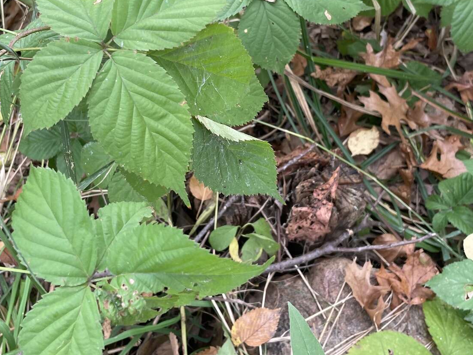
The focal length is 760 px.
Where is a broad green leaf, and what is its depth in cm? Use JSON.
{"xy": [173, 262], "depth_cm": 45.0}
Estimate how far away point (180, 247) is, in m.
0.45
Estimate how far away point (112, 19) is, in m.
0.48
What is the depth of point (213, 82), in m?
0.49
